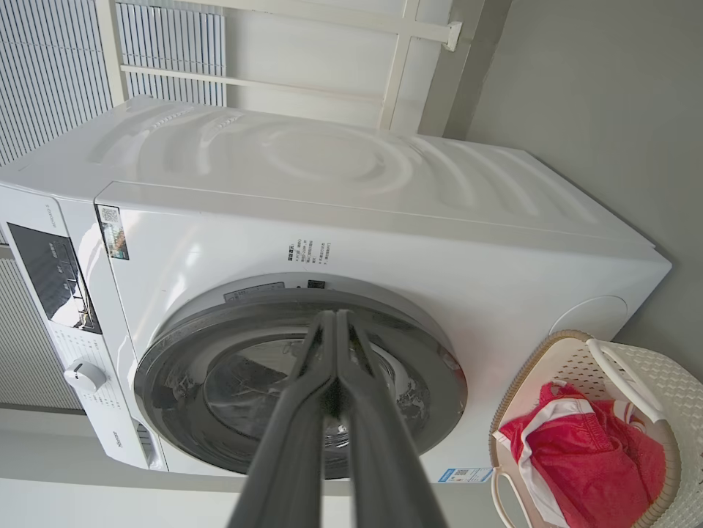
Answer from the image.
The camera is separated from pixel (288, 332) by 43 centimetres.
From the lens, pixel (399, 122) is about 131 centimetres away.
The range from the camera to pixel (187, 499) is 152 centimetres.
